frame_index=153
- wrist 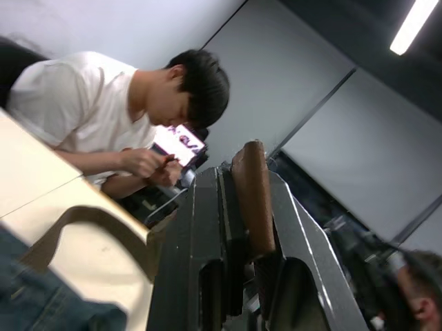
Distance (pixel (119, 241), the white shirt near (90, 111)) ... 46.9 cm.
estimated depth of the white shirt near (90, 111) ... 74.1 cm.
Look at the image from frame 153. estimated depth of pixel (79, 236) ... 35.4 cm.
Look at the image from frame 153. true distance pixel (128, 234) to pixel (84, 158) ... 44.1 cm.
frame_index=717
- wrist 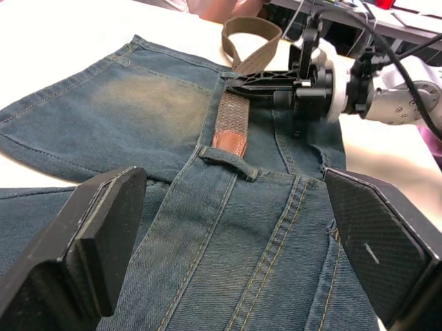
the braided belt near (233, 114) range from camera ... 30.9 cm.
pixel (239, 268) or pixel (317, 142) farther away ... Pixel (317, 142).
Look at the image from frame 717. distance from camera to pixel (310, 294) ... 19.2 cm.
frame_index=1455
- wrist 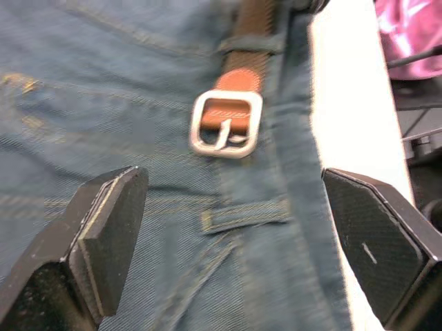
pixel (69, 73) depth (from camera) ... 20.2 cm.
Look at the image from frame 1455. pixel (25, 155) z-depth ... 16.5 cm.
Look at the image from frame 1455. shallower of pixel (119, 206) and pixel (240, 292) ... Pixel (119, 206).
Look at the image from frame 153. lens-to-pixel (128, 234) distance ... 41.8 cm.
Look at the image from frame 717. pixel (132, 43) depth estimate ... 44.8 cm.
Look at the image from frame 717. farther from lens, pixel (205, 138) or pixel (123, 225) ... Pixel (205, 138).
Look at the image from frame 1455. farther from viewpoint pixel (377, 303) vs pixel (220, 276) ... Pixel (220, 276).
